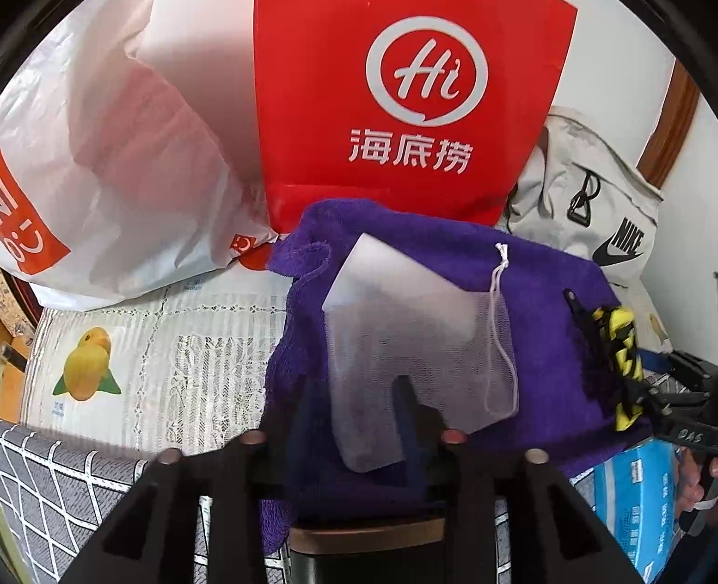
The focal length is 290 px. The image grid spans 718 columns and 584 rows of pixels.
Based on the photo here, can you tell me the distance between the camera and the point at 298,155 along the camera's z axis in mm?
191

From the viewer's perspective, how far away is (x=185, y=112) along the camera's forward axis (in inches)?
5.24

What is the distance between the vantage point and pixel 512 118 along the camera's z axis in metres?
0.17

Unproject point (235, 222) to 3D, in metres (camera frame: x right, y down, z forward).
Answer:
(-0.102, -0.059, 0.216)

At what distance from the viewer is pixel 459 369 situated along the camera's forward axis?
14.0cm

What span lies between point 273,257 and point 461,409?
6.02 inches

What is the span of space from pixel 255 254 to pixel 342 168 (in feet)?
0.33

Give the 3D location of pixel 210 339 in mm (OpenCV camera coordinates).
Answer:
(-104, 32, 179)

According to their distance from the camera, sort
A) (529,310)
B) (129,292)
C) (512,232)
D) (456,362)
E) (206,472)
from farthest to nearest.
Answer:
(512,232)
(529,310)
(129,292)
(456,362)
(206,472)

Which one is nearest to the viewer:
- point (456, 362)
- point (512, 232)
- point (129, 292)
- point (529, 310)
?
point (456, 362)

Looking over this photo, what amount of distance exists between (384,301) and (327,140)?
12.8 centimetres

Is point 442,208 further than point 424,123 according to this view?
Yes

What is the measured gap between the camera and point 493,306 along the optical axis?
15.2 centimetres

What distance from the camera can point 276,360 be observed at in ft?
0.43

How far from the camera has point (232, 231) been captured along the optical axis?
21.5 centimetres

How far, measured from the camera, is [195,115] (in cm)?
14.5

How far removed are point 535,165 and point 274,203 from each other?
268 mm

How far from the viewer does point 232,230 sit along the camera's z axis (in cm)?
21.4

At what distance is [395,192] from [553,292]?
0.20 metres

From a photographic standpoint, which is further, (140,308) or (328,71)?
(140,308)

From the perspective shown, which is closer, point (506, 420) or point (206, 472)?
point (206, 472)

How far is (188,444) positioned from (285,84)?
23.5 cm

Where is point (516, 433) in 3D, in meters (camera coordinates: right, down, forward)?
(0.111, 0.096, 0.158)
